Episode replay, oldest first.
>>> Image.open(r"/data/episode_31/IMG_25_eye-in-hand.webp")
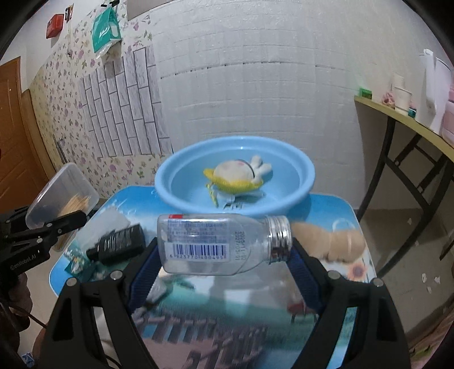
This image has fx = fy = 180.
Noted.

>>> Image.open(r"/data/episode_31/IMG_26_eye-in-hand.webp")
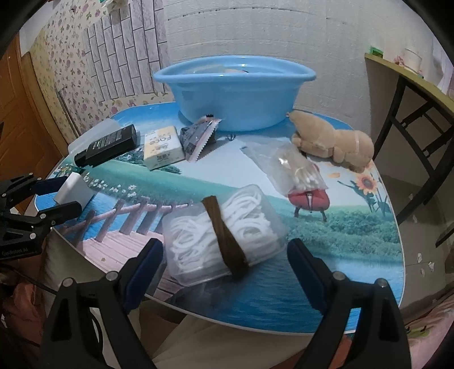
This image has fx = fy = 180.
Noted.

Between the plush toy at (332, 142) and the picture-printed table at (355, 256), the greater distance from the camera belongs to the plush toy.
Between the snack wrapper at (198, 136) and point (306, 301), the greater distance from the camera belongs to the snack wrapper at (198, 136).
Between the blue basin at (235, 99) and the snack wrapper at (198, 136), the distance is 61 millimetres.
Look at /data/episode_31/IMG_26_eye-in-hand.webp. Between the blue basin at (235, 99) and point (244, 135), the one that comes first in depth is the blue basin at (235, 99).
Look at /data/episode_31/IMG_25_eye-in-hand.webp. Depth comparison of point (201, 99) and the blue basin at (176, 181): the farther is point (201, 99).
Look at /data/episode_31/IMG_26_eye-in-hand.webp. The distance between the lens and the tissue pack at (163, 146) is 191 millimetres.
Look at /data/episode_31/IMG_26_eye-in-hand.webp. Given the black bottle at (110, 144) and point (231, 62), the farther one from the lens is point (231, 62).
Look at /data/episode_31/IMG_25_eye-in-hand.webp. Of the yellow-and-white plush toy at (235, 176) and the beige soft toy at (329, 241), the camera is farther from the yellow-and-white plush toy.
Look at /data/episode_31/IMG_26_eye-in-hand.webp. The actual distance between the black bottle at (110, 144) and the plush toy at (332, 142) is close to 298 millimetres.
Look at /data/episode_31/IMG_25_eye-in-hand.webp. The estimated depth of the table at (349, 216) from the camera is 268 millimetres.
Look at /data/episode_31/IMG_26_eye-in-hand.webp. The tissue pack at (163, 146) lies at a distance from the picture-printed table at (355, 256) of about 229 millimetres.
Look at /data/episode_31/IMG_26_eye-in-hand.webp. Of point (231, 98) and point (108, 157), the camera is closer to point (231, 98).
